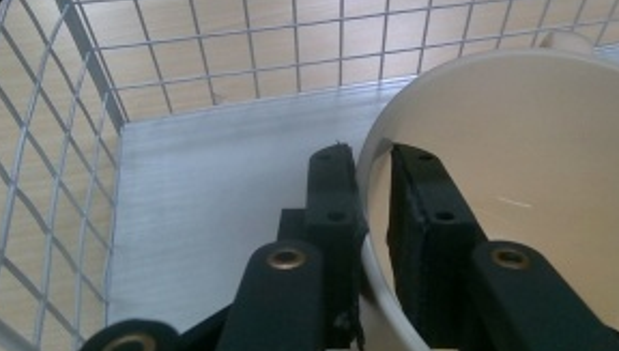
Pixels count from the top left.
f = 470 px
Estimate the camera's range to the cup seen at (598, 220).
16.5cm.

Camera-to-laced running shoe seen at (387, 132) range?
I don't see any laced running shoe in this image.

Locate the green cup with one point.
I don't see the green cup anywhere in the frame.

